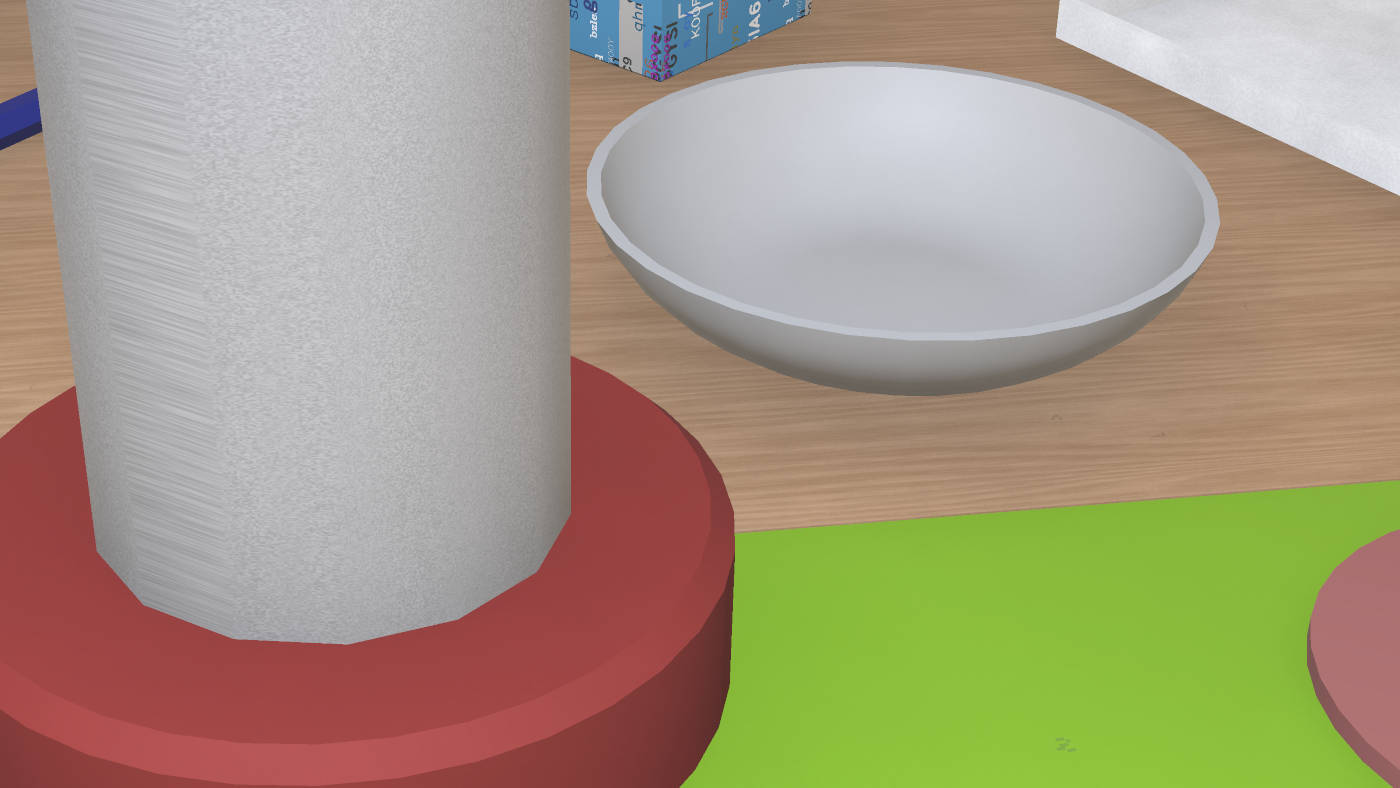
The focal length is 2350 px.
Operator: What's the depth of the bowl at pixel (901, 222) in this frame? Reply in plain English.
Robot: About 53.3 cm.
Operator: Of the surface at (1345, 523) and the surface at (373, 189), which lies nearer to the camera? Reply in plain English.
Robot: The surface at (373, 189), by the look of it.
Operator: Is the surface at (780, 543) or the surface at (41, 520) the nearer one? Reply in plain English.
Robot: The surface at (41, 520), I think.
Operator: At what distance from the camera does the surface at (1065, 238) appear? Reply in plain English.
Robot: 51.9 cm.
